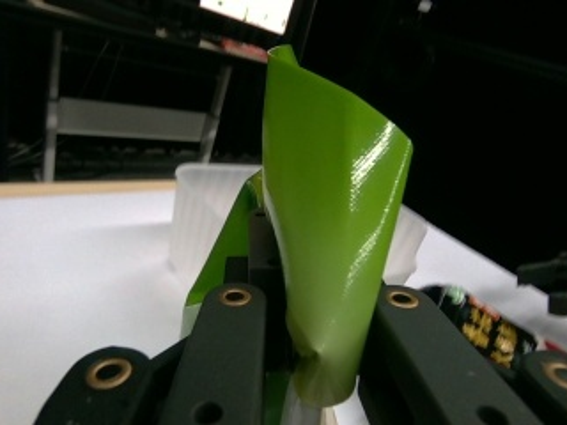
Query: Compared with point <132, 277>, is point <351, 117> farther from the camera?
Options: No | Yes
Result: No
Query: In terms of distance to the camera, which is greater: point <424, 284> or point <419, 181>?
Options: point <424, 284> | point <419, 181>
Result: point <419, 181>
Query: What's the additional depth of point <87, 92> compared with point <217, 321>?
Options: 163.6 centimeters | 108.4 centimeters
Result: 163.6 centimeters
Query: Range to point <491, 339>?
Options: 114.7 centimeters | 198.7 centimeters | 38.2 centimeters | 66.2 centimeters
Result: 38.2 centimeters
